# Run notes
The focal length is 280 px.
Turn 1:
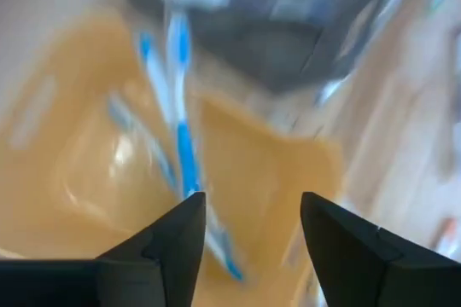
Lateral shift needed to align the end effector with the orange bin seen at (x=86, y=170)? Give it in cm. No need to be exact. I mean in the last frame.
left 13
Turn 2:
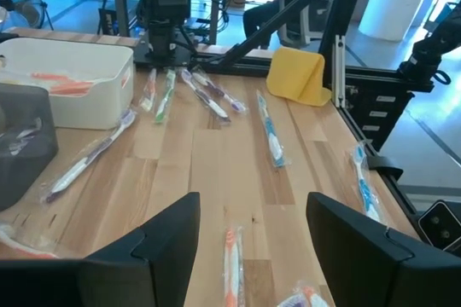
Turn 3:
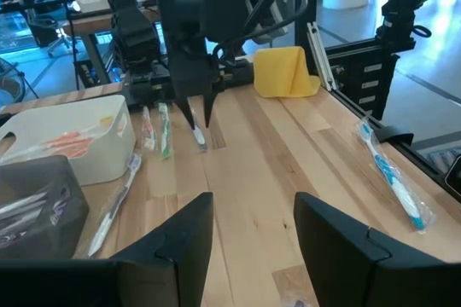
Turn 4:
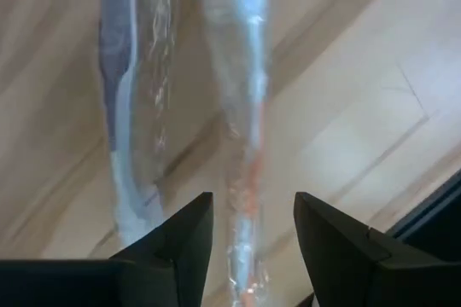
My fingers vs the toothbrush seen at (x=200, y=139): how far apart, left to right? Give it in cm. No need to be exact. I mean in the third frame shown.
left 7
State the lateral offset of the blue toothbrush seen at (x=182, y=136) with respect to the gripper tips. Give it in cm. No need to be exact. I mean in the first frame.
left 5
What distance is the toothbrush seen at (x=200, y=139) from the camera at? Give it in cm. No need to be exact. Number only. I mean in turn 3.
47
